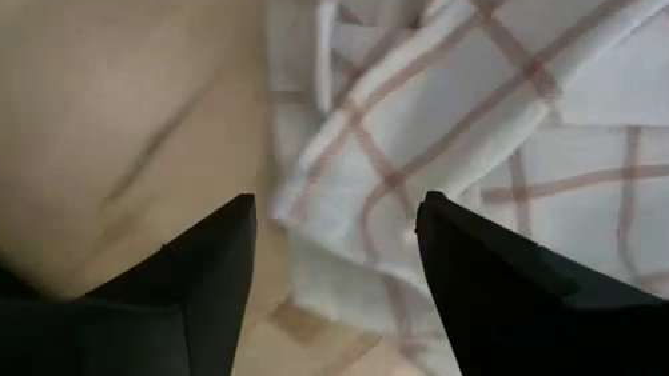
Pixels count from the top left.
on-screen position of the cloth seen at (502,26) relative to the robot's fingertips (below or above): above
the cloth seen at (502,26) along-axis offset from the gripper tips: 96 millimetres
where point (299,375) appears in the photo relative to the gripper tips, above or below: below
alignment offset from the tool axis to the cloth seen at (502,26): right 77 millimetres; up 37 millimetres
